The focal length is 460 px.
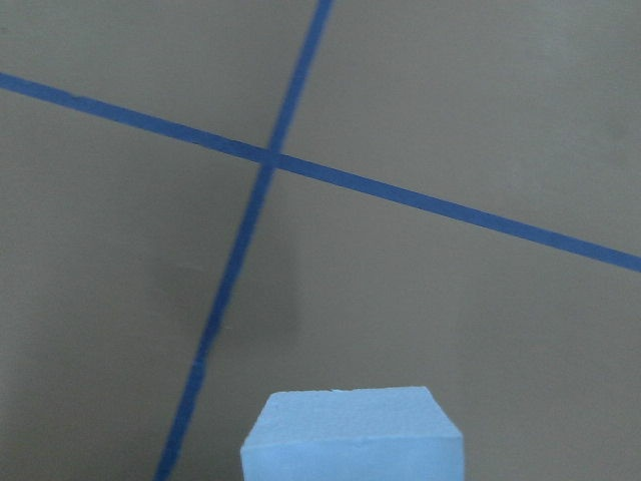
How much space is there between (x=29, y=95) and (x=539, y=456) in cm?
40.4

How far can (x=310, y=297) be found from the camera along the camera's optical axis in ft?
0.980

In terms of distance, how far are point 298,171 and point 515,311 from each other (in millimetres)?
169

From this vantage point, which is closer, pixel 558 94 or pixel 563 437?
pixel 563 437

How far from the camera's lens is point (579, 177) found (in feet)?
1.033

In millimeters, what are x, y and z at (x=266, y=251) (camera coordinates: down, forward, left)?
(6, 300, 35)

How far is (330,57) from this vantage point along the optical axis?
316mm

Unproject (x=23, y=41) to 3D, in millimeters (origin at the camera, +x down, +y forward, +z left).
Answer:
(-133, 307, 197)

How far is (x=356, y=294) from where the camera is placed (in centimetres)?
30.0

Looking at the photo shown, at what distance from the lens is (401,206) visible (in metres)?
0.308

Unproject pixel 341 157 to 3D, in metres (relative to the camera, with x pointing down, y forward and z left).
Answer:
(-0.056, 0.309, -0.014)

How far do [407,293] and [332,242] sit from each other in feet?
0.194

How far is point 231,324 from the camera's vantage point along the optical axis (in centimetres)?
29.4

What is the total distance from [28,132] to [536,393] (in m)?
0.369

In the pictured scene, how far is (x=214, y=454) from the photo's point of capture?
0.286m

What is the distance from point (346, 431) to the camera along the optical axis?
0.431 ft

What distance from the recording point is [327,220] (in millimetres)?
304

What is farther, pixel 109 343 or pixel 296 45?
pixel 296 45

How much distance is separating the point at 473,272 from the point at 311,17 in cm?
20.4

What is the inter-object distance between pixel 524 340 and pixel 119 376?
25.8 cm

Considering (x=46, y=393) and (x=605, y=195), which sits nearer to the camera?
(x=46, y=393)
